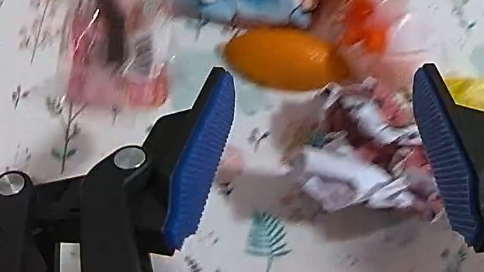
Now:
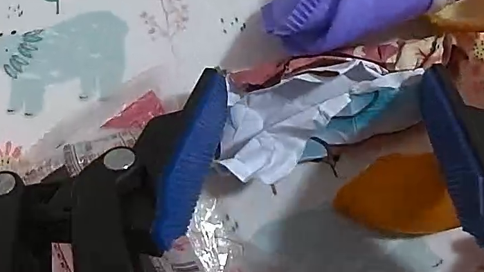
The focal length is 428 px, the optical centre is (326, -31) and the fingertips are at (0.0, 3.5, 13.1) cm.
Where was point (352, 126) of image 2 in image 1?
[250, 5]
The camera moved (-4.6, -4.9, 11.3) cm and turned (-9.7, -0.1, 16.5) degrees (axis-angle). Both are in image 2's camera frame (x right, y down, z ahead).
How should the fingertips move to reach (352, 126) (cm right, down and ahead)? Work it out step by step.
Same point in image 1: (250, 5)
Lens distortion: small
Corrected for the turn = (250, 5) rotated by (9.7, 0.1, -16.5) degrees = (254, -47)
Shift in y = -47 − 126 = -173 px
Pixels from centre = -47 − (-31) = -16 px
Depth = (focal length × move down − pixels from centre × move ahead) ÷ shift = (428 × (-4.9) − (-16) × 11.3) ÷ (-173) = (-2097.2 − (-180.8)) ÷ (-173) = -1916.4 ÷ (-173) = 11.1 cm
Right of the camera ≈ 0.7 cm
Down from the camera ≈ 4.3 cm
Offset = (right, down, depth) − fingertips = (0.7, 4.3, 11.1) − (0.0, 3.5, 13.1) = (0.7, 0.8, -2.0) cm
Is that point where the fingertips would close? yes
